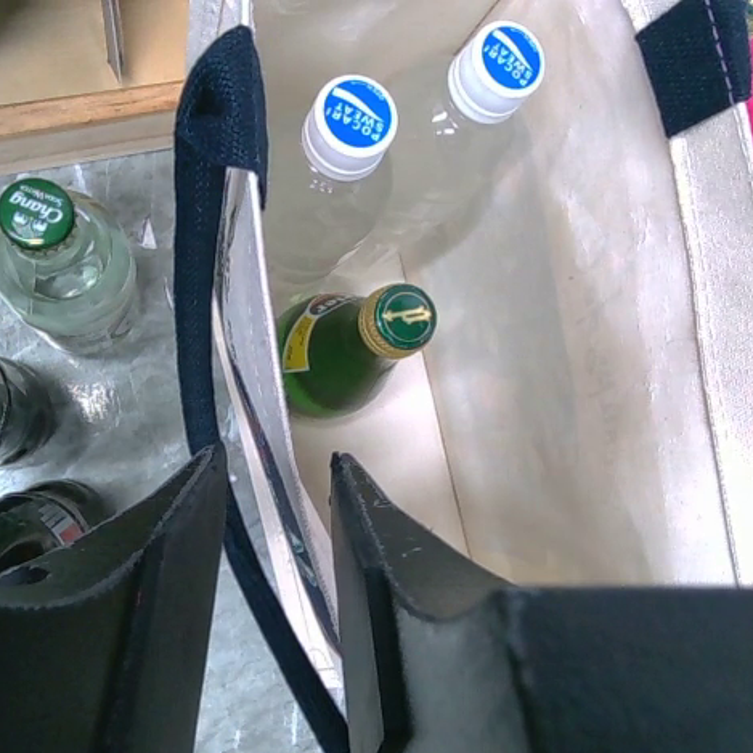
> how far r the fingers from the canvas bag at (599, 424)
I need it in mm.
177mm
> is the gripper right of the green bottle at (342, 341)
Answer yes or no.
no
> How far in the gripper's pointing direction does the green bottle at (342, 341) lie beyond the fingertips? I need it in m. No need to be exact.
0.10m
